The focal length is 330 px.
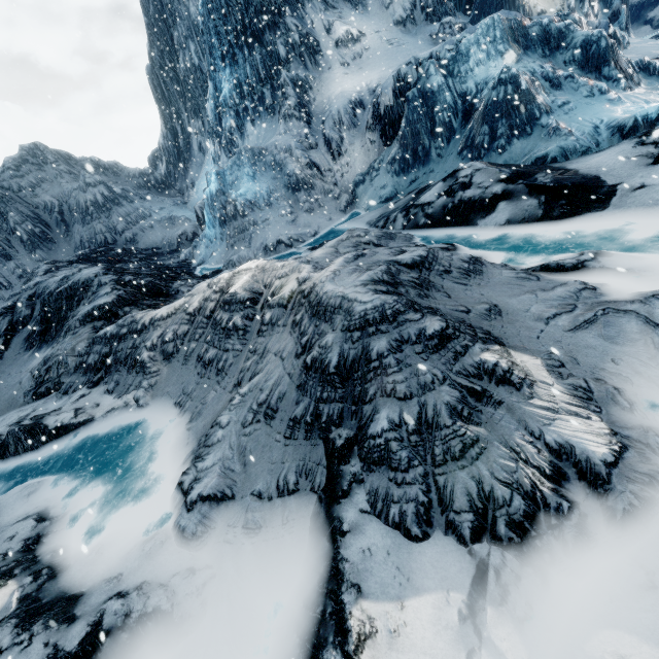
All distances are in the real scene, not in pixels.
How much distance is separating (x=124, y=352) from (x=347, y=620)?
898cm

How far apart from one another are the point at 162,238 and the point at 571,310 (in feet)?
94.0

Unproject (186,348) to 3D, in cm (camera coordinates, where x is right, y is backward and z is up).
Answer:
(-360, -833, -48)

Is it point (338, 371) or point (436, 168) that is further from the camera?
point (436, 168)

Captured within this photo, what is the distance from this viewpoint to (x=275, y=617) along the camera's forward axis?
3383mm

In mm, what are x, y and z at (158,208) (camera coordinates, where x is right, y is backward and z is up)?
(-15788, -30344, 11142)

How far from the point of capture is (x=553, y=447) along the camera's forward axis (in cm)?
339

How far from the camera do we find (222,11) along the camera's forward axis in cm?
2305

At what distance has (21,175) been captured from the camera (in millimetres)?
27750

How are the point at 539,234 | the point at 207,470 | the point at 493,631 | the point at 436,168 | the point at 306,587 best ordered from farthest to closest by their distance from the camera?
the point at 436,168
the point at 539,234
the point at 207,470
the point at 306,587
the point at 493,631

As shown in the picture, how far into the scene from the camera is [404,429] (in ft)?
12.4

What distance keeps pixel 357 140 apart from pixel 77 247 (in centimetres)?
2320

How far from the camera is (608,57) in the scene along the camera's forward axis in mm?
12891

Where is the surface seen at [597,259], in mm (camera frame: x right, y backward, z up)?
(4929, -6055, 1277)

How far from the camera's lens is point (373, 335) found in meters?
4.55

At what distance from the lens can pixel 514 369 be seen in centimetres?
400

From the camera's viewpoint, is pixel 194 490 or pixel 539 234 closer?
pixel 194 490

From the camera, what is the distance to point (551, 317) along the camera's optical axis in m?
4.95

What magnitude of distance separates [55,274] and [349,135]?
17.9 m

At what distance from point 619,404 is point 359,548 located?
10.7ft

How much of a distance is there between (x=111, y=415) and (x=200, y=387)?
274 centimetres

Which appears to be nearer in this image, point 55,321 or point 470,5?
point 55,321

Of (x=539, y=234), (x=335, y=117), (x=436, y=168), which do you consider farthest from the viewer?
(x=335, y=117)
